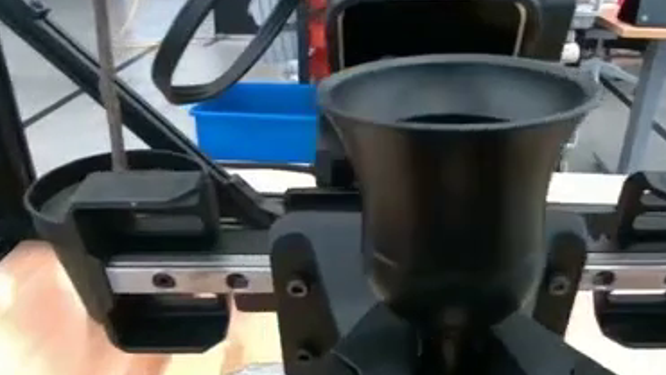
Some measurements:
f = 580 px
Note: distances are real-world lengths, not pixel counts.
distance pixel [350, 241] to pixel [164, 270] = 5 cm
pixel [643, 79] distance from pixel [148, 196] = 245 cm
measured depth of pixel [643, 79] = 220 cm
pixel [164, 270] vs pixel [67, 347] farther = Pixel [67, 347]
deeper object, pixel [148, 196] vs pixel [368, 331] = Pixel [148, 196]
